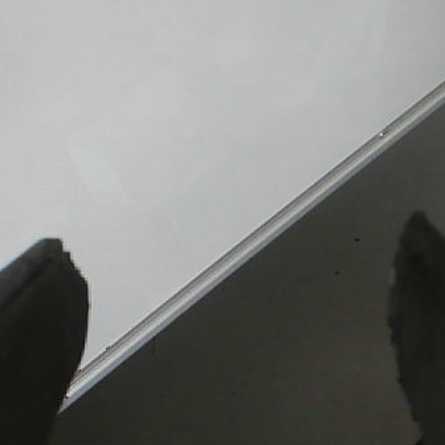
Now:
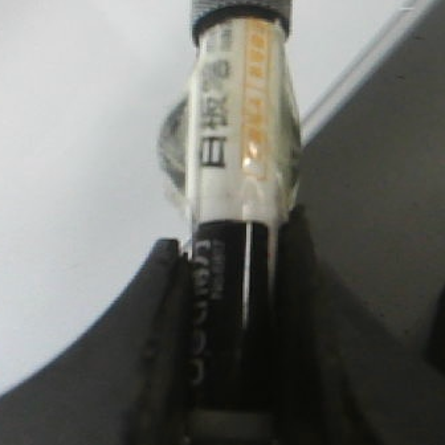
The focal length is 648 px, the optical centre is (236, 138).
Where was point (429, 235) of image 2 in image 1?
[354, 436]
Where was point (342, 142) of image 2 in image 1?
[276, 327]
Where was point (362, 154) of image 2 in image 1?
[294, 342]
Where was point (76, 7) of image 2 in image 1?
[146, 44]
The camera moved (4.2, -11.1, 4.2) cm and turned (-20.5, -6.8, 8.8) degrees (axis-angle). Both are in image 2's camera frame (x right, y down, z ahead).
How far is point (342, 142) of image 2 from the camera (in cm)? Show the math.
In image 1: (276, 327)
Lens distortion: small
Without the rotation = (276, 327) rotated by (20.5, 6.8, -8.8) degrees = (362, 78)
Disparity in y = 78 - 142 = -64 px
Pixels from centre = 78 - 138 = -60 px
Depth = (focal length * move down - pixels from centre * move ahead) / disparity = (648 * (-11.1) - (-60) * 4.2) / (-64) = (-7192.8 - (-252)) / (-64) = -6940.8 / (-64) = 108.5 cm
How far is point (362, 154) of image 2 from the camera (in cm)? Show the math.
In image 1: (294, 342)
Lens distortion: small
Without the rotation = (294, 342) rotated by (20.5, 6.8, -8.8) degrees = (381, 89)
Disparity in y = 89 - 154 = -65 px
Pixels from centre = 89 - 138 = -49 px
Depth = (focal length * move down - pixels from centre * move ahead) / disparity = (648 * (-11.1) - (-49) * 4.2) / (-65) = (-7192.8 - (-205.8)) / (-65) = -6987 / (-65) = 107.5 cm
